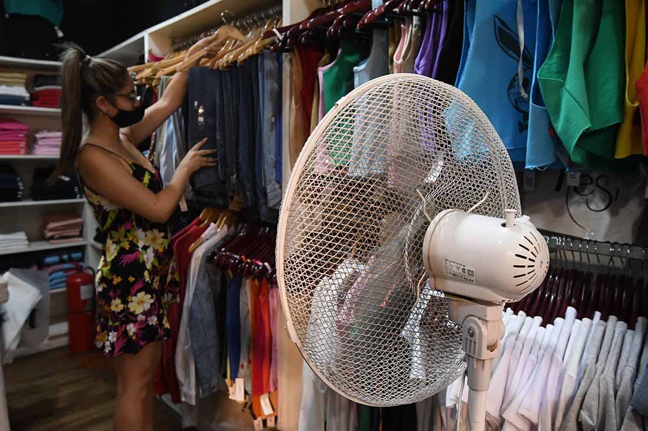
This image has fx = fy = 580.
### Compute the depth of the purple garment on hanger at (x=425, y=50) in camera coordinates. [m] Return JSON.
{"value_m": 1.37}

### camera to the red fire extinguisher distance pls
[m] Return JSON.
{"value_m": 3.19}

### Could you tell me the width of the red fire extinguisher? [m] Return JSON.
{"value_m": 0.15}

